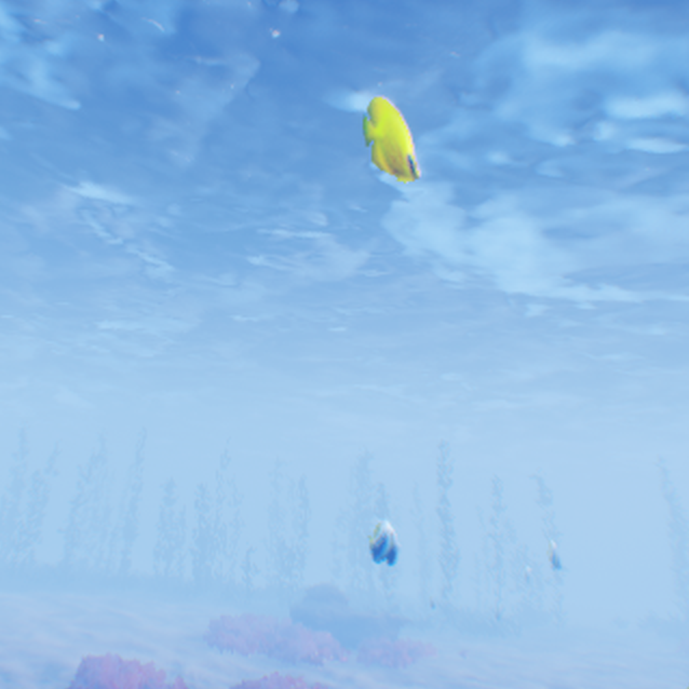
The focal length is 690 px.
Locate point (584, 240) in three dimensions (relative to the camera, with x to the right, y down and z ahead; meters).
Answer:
(7.44, -3.52, 23.35)

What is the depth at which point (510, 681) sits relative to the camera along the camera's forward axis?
69.1 feet

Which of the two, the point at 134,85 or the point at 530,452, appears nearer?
the point at 134,85

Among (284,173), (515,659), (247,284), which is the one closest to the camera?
(284,173)

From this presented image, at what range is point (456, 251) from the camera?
2437cm

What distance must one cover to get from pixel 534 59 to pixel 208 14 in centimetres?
676

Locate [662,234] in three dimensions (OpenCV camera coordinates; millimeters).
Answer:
(9520, -3612, 22819)

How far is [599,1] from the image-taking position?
12.8 meters

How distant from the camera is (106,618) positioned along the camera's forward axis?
24.9 meters

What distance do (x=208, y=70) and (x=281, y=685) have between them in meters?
12.8

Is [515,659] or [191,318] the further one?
[191,318]

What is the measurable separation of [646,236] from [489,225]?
4868 millimetres

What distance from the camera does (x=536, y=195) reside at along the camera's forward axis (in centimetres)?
2031

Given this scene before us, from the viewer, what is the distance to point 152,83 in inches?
585

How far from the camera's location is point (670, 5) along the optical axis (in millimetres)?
13016

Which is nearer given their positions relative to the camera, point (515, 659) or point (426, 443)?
point (515, 659)

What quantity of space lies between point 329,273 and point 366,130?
860 inches

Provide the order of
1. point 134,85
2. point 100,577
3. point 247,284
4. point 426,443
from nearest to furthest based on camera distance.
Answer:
point 134,85, point 247,284, point 100,577, point 426,443

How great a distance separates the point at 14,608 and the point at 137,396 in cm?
2982

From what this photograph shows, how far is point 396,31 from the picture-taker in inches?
529

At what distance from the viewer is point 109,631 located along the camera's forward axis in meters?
22.1

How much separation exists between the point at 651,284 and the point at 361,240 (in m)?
11.0

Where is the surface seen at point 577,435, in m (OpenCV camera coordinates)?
(18.27, 6.75, 61.40)
